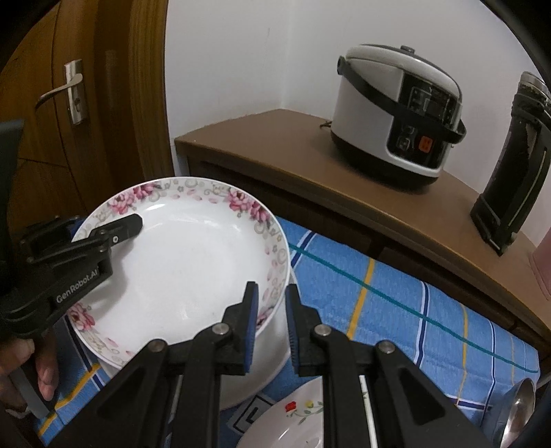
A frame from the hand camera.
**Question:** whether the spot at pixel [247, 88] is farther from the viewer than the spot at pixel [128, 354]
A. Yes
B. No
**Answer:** A.

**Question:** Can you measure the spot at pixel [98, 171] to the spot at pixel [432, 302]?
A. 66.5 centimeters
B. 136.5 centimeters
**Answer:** A.

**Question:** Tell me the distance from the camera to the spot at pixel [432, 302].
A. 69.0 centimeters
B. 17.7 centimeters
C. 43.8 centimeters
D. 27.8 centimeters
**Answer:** B.

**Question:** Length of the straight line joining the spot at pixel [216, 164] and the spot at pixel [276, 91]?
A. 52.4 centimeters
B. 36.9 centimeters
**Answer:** B.

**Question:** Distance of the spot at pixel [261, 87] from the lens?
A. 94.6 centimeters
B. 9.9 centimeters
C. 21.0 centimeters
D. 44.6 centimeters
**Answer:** D.

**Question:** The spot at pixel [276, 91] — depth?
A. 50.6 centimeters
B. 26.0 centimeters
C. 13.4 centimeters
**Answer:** A.

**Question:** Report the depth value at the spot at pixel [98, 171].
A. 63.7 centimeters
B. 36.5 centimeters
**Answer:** B.

